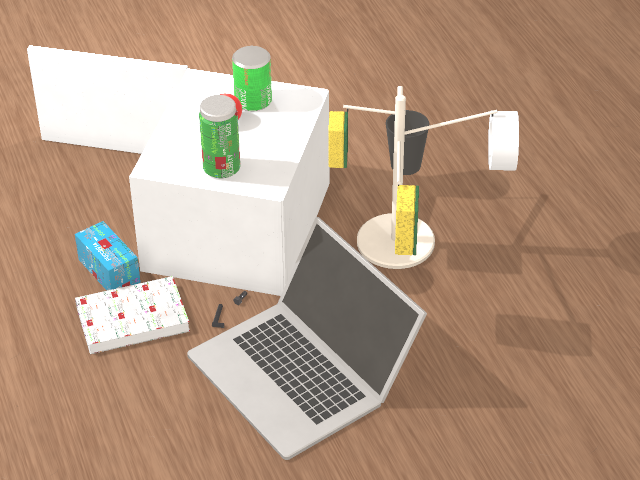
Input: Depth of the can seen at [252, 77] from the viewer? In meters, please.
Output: roughly 2.99 meters
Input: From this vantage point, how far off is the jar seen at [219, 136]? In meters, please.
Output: roughly 2.83 meters
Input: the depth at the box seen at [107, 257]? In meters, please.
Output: roughly 3.00 meters
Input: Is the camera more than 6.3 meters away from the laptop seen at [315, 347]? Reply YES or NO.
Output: NO
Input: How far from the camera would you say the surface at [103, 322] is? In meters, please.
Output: roughly 2.93 meters
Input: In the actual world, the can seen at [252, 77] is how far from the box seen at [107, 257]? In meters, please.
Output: roughly 0.45 meters
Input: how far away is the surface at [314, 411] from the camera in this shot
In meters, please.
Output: roughly 2.78 meters
